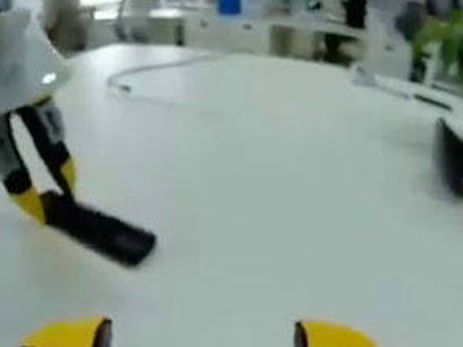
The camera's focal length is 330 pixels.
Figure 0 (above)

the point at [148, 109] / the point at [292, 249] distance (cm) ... 40.2
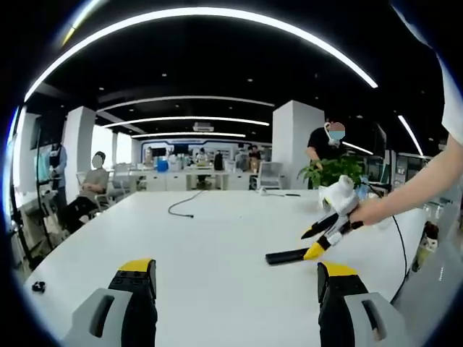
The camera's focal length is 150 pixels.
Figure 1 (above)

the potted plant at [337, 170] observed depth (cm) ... 66.2
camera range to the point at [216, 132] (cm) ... 483.2
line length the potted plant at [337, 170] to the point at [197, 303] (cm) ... 78.8
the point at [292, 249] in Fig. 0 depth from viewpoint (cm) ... 29.7
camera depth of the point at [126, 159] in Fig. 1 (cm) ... 446.9
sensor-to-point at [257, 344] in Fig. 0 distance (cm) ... 21.1
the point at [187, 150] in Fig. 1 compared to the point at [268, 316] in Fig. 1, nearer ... point at [268, 316] in Fig. 1
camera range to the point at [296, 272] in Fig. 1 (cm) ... 29.2
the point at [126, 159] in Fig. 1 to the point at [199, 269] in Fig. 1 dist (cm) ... 592.5
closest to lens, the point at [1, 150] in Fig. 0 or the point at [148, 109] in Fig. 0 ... point at [1, 150] in Fig. 0
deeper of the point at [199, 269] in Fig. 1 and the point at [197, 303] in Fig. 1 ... point at [199, 269] in Fig. 1
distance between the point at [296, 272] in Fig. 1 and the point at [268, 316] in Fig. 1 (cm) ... 13.9
